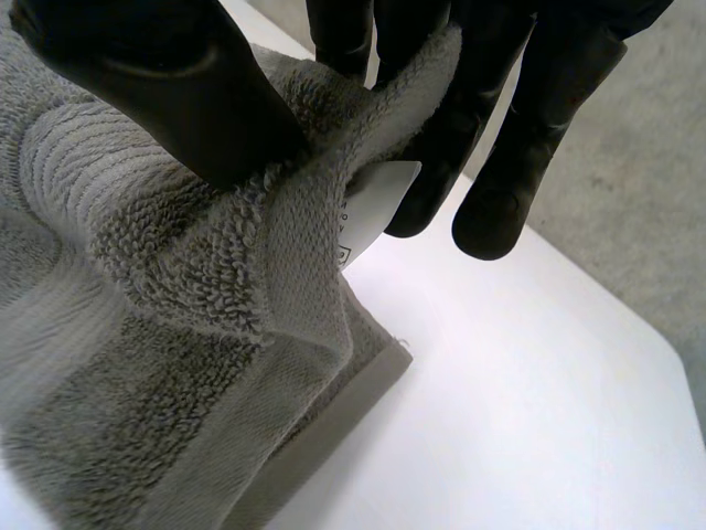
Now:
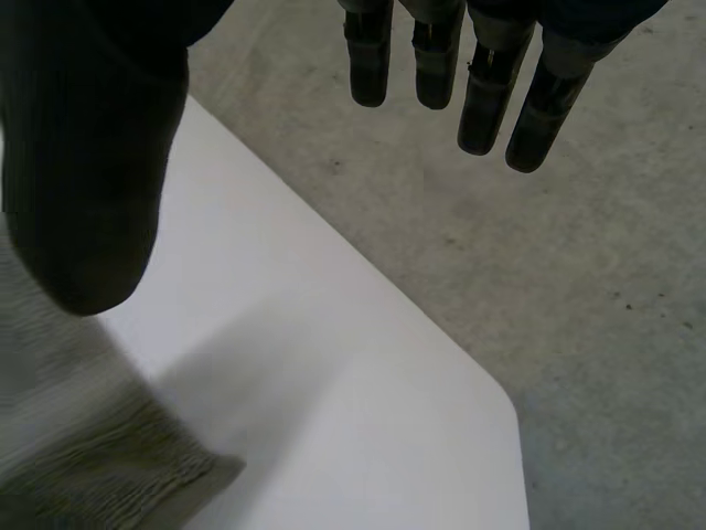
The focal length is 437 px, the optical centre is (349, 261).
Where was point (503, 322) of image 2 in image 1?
[663, 265]
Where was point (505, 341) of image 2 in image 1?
[666, 286]
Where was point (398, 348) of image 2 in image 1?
[546, 288]
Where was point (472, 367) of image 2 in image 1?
[626, 313]
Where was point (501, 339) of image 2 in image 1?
[660, 283]
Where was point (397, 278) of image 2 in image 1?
[538, 225]
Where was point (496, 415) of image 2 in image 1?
[659, 361]
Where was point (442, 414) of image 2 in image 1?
[600, 351]
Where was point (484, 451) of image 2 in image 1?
[649, 391]
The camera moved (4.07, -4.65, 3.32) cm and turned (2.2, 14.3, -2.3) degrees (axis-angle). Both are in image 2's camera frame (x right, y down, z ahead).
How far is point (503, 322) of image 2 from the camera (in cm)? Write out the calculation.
In image 1: (663, 265)
Lens distortion: small
Corrected for the turn = (663, 265) rotated by (-2.2, -14.3, 2.3) degrees = (520, 289)
Disparity in y = 289 - 322 = -33 px
Pixels from centre = 289 - 261 = 28 px
Depth = (focal length · move down - pixels from centre · move ahead) / disparity = (437 · (-4.65) - 28 · 3.32) / (-33) = (-2032.05 - 92.96) / (-33) = -2125.01 / (-33) = 64.4 cm
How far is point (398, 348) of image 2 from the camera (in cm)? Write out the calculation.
In image 1: (546, 288)
Lens distortion: small
Corrected for the turn = (546, 288) rotated by (-2.2, -14.3, 2.3) degrees = (425, 308)
Disparity in y = 308 - 348 = -40 px
Pixels from centre = 308 - 261 = 47 px
Depth = (focal length · move down - pixels from centre · move ahead) / disparity = (437 · (-4.65) - 47 · 3.32) / (-40) = (-2032.05 - 156.04) / (-40) = -2188.09 / (-40) = 54.7 cm
